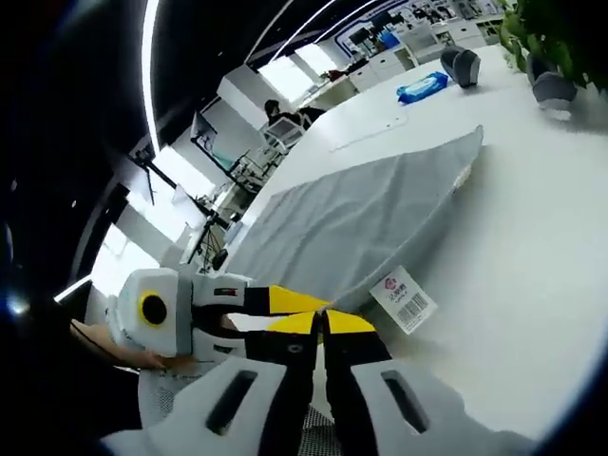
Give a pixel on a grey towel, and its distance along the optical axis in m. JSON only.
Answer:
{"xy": [361, 218], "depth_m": 0.322}

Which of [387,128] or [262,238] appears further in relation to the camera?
[262,238]

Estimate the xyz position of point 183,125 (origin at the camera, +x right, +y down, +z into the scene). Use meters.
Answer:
(-3.222, -2.352, 3.745)

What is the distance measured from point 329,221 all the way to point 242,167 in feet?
7.61

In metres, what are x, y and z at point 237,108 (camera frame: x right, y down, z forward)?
(-1.873, -2.748, 4.076)

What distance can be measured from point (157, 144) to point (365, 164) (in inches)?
176.55

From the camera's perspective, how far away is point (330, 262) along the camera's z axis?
0.31 metres

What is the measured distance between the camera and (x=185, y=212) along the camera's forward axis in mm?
1006

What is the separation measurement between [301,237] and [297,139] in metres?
2.86

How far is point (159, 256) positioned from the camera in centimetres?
340.5

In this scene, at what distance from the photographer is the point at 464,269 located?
15.9 centimetres

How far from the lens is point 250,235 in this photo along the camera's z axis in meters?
0.67

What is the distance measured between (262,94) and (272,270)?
479.2 centimetres

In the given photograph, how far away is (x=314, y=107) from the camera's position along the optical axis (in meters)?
3.19

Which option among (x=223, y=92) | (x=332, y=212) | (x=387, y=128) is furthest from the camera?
(x=223, y=92)

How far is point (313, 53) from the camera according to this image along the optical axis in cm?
485.4

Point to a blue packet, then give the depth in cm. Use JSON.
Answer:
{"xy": [423, 87], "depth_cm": 41.9}

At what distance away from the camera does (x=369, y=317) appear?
0.21 meters

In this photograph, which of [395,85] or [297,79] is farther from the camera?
[297,79]

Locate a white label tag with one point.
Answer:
(404,298)

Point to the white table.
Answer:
[532,256]

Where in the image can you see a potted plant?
(560, 38)
